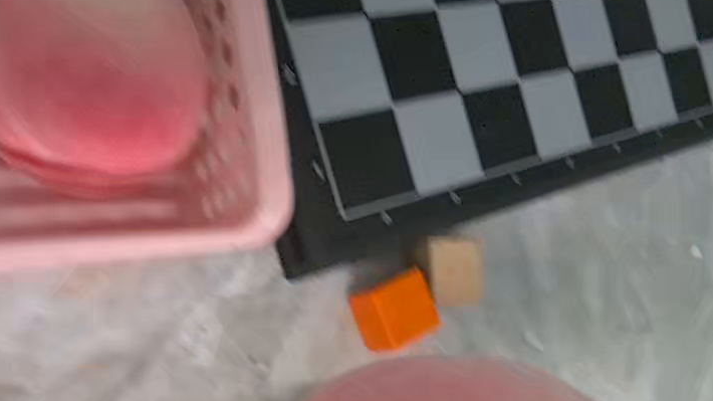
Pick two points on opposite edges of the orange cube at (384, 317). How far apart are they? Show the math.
True span: about 3.9 cm
Edge pixels: (358, 329), (432, 297)
Span in pixels = sqrt((432 - 358)^2 + (329 - 297)^2) = 81 px
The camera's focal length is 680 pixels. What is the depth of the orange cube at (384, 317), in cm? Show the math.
Distance = focal length * true span / span in pixels = 680 * 3.9 / 81 = 32.7 cm
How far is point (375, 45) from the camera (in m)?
0.312
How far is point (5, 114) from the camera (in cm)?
21.1
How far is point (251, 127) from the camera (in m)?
0.234
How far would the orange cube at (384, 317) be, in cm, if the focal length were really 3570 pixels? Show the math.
Distance = focal length * true span / span in pixels = 3570 * 3.9 / 81 = 171.9 cm
